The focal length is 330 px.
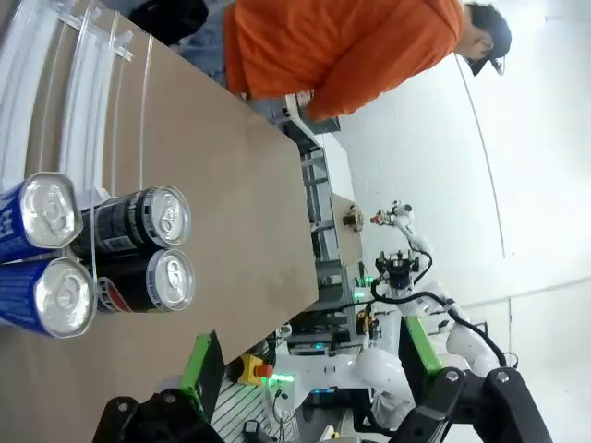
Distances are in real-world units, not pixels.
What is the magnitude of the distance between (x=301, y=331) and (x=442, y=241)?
2.776 meters

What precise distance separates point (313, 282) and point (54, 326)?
1.054m

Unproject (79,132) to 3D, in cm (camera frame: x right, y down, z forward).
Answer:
(-26.8, -12.9, 32.8)

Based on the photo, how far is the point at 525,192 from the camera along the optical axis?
4218 mm

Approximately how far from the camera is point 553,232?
160.87 inches

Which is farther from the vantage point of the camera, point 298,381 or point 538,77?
point 538,77

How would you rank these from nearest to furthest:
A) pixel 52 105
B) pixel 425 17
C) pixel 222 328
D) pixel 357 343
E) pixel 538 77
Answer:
1. pixel 52 105
2. pixel 222 328
3. pixel 425 17
4. pixel 357 343
5. pixel 538 77

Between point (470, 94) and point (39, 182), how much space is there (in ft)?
18.027

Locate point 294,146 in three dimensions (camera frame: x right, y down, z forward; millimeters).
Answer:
(-27, -343, 1203)

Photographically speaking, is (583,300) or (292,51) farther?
(583,300)

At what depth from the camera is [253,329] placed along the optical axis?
2.340ft

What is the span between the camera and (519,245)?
169.46 inches

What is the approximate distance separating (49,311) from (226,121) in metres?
0.642

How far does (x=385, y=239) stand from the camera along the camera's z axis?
474.1 cm

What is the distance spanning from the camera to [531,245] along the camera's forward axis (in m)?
4.235

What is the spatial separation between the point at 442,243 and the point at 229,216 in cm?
461.7

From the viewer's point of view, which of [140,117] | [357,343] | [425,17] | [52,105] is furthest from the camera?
[357,343]

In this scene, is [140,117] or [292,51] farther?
[292,51]

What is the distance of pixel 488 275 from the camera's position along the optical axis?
4485mm

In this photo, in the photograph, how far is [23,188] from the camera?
151 millimetres

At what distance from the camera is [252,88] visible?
0.843 meters

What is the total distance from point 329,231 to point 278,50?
216.5 cm

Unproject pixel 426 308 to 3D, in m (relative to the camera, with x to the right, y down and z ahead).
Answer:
(0.452, 0.254, 1.137)
